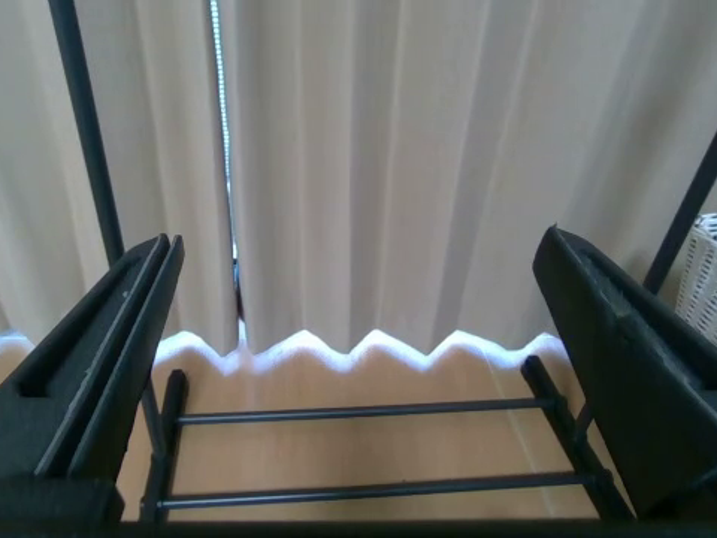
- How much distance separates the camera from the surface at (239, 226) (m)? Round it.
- 0.84 m
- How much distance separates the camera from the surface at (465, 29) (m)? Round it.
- 0.72 m
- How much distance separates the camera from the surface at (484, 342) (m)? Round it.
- 1.12 m
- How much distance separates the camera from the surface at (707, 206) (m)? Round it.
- 0.95 m
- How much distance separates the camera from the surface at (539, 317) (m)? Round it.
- 1.08 m
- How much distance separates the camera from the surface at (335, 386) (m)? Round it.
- 0.99 m
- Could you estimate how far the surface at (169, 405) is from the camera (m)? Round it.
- 0.87 m
